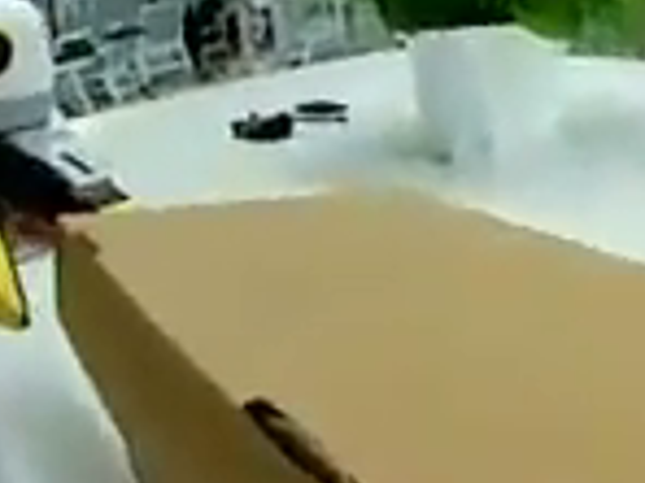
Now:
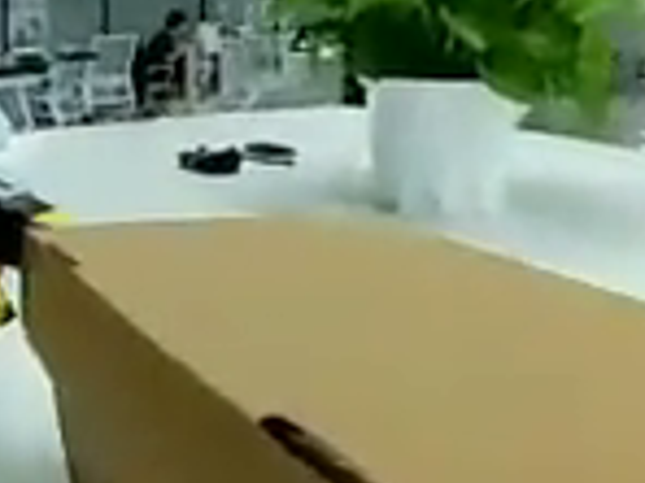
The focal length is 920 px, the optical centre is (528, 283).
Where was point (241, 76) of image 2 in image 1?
[295, 27]
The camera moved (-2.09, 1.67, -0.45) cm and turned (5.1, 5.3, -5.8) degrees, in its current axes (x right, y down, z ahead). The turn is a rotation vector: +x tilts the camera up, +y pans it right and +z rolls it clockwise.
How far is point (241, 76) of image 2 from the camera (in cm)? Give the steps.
Match in image 1: (295, 27)
Lens distortion: too large to triangulate
Depth ≈ 530.7 cm
